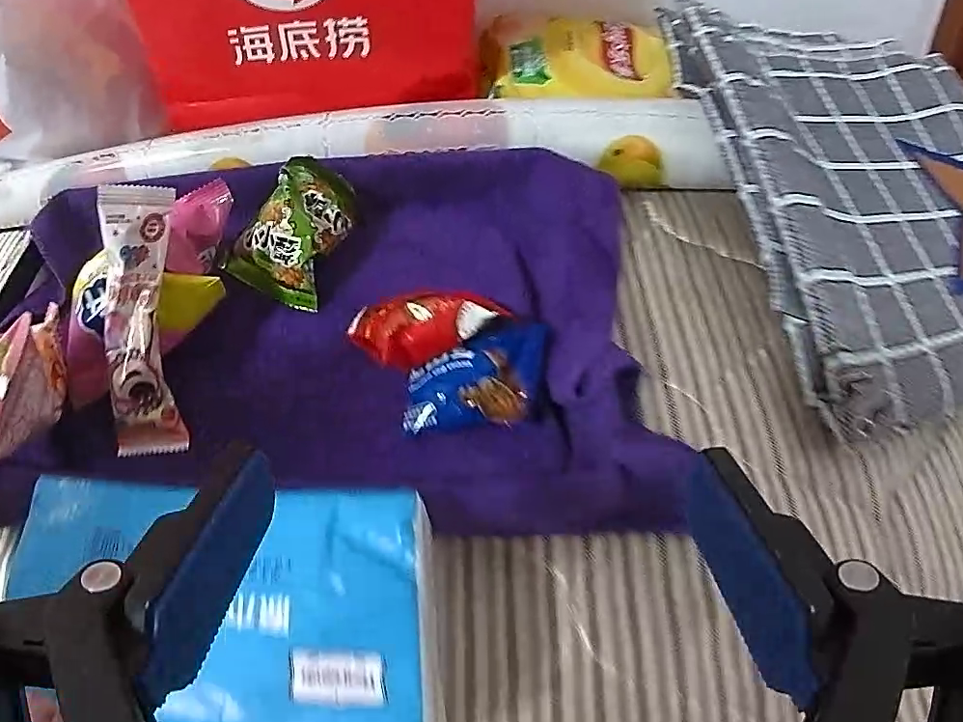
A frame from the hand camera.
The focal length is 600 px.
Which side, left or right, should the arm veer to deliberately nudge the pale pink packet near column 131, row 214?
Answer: left
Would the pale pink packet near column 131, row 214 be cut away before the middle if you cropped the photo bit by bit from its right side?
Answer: no
